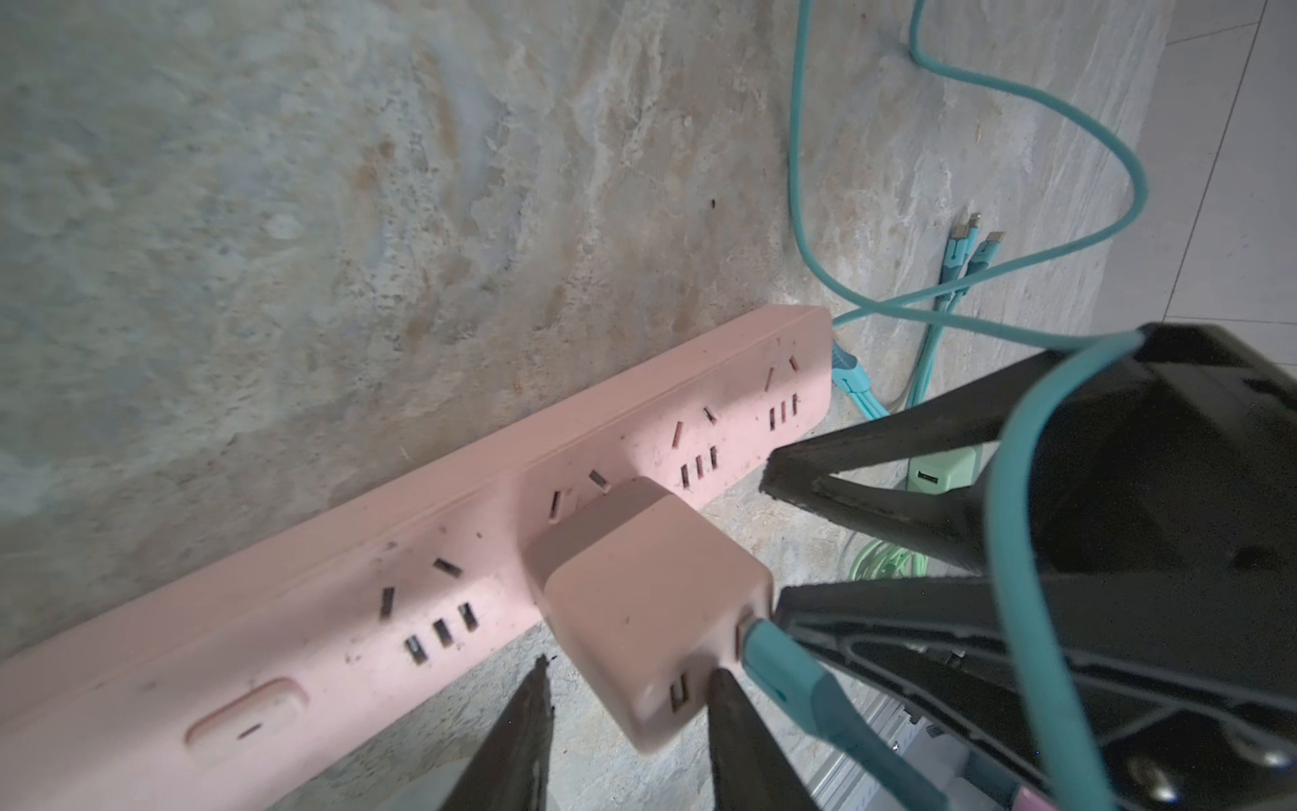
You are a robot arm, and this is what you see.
Q1. If I drag the pink power strip straight away from the plug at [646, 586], which way does it move in the image, right or left?
1) right 2) left
A1. 2)

Q2. If a crop mistakenly cut the pink power strip out of the photo, which half was kept, right or left?
1) left 2) right
A2. 2)

